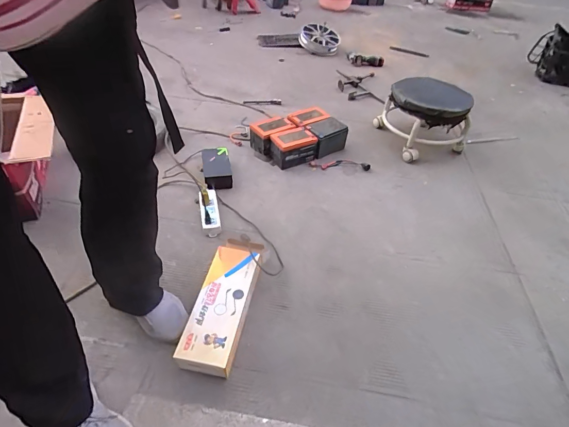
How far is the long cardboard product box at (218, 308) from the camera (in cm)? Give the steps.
Edges: (238, 240), (198, 372)
Actual span ~ 32.9 cm
Span in the image = sqrt((238 - 198)**2 + (372 - 240)**2) = 138 px
Focal length ~ 350 px
Distance = focal length * actual span / span in the image = 350 * 32.9 / 138 = 83.4 cm
